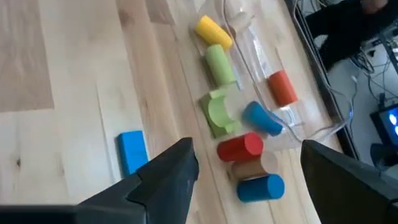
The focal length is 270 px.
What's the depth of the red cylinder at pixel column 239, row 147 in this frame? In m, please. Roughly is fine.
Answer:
It's roughly 0.33 m from the lens.
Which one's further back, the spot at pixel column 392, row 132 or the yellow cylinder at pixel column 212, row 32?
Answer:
Farther: the spot at pixel column 392, row 132
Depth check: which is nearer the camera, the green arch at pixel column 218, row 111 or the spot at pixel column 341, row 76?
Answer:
The green arch at pixel column 218, row 111 is nearer the lens.
